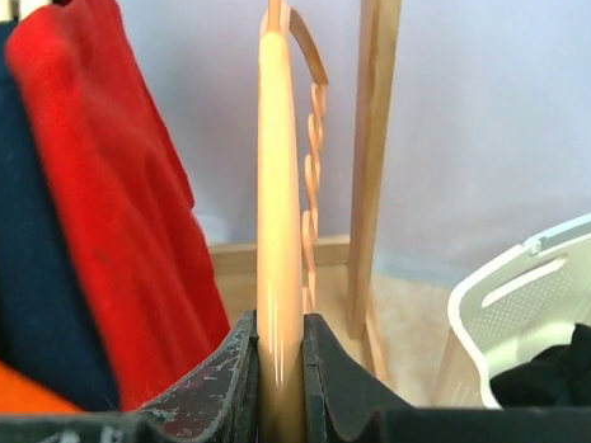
As seen in the photo, which lies farther from the camera: the spot at (x=333, y=397) or the red garment at (x=108, y=174)?
the red garment at (x=108, y=174)
Compute the depth of the spot at (x=477, y=161) in camera coordinates. [centimeters]
58.4 cm
From the camera's point of view, how much farther is the spot at (x=408, y=100) than the spot at (x=125, y=165)? [centimeters]
33.5 cm
Going by depth from the camera, is the spot at (x=142, y=144) the nearer one relative to the spot at (x=98, y=202)? Write 1 for yes and 0 for no.
0
The spot at (x=451, y=169) — depth? [centimeters]
60.2 cm
